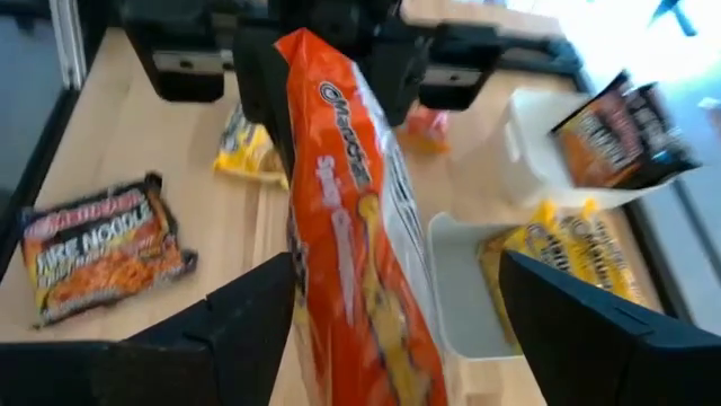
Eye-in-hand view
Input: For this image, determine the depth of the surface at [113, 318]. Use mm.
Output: 344 mm.
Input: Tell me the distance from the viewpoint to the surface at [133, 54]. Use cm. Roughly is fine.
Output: 49 cm.
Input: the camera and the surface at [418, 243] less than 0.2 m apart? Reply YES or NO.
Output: YES.
